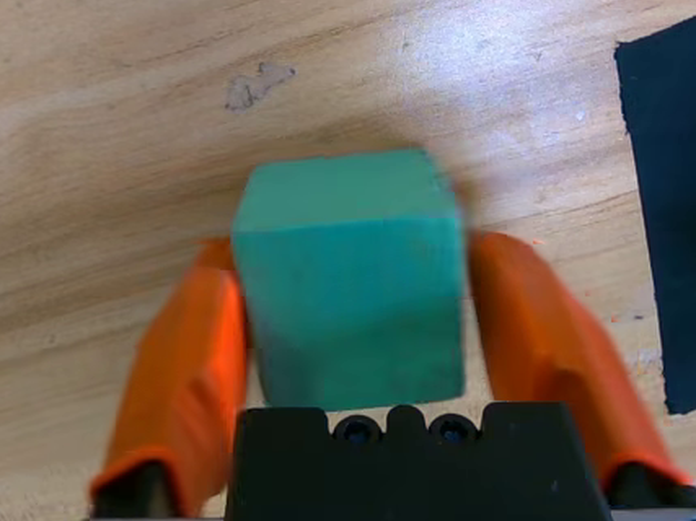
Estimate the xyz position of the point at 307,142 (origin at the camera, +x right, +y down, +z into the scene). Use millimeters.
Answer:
(-9, -27, 146)

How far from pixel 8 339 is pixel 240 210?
0.298 ft

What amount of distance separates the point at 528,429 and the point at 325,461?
0.081 feet

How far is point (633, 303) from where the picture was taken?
0.165 meters

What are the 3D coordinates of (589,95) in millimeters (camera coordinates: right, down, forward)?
(53, -37, 142)

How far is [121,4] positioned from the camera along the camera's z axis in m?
0.132

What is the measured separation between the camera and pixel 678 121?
14.5 cm

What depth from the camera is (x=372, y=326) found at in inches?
4.62

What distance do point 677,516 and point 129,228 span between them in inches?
4.96

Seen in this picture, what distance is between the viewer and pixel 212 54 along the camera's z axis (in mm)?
137

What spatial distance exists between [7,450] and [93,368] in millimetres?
41

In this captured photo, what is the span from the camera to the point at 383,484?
7.1cm

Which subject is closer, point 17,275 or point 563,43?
point 563,43

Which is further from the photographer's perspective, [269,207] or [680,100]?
[680,100]

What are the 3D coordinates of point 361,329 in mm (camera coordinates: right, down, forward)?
(2, 12, 118)

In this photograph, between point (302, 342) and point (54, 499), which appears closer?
point (302, 342)

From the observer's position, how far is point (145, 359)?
103 millimetres

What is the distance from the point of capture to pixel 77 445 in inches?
7.21

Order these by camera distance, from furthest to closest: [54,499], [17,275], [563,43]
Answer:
[54,499]
[17,275]
[563,43]

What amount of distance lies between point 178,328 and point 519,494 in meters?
0.061

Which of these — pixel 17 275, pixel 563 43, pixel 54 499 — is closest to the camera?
pixel 563 43

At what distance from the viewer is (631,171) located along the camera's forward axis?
0.150 metres
